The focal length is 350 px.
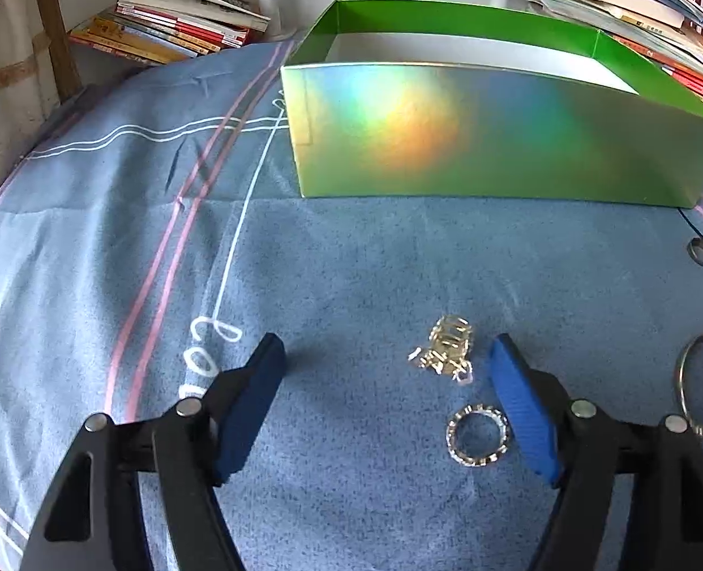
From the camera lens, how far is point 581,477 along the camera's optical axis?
0.049 meters

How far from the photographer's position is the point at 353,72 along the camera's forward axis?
11.7cm

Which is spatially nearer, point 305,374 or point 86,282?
point 305,374

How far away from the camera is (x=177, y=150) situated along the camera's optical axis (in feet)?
0.723

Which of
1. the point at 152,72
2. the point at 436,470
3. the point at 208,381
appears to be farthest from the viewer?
the point at 152,72

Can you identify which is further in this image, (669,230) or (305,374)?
(669,230)

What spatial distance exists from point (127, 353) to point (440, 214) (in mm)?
160

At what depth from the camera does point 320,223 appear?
0.165 metres

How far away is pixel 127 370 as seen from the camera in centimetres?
12.3

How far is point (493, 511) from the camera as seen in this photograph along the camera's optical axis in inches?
3.42

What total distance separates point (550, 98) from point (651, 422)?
0.471 feet

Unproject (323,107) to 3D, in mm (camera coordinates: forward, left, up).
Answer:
(131, 13, 73)

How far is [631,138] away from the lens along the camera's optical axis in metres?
0.122

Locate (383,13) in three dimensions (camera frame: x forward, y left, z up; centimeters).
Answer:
(23.6, -2.3, 23.7)

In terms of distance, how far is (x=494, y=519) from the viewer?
0.085m

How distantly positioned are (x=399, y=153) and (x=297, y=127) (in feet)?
0.156

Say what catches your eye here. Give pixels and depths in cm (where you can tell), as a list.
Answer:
- blue striped cloth (385, 257): 15.0 cm
- shiny green iridescent cardboard box (487, 132): 13.5 cm
- silvery beaded ring (476, 435)

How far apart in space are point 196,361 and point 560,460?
12.5cm
